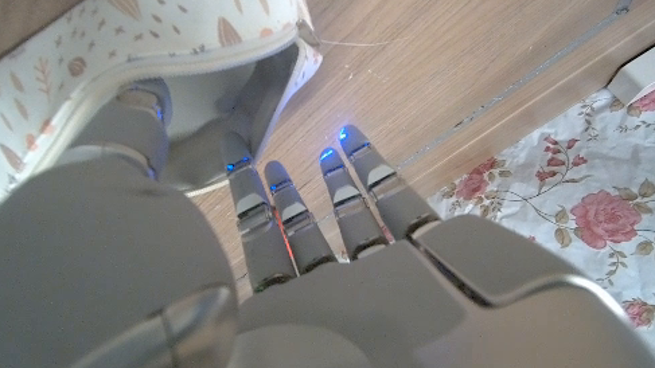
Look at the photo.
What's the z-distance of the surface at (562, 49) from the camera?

The camera is 350 mm from the surface at (562, 49).

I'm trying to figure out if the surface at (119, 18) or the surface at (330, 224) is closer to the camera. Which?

Should be the surface at (119, 18).

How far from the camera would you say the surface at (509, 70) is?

Looks like 334 mm.

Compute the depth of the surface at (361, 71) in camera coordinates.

Roughly 230 mm from the viewpoint.

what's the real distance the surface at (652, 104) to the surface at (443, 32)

I'd say 516 mm.

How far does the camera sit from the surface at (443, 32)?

I'd say 236 mm.

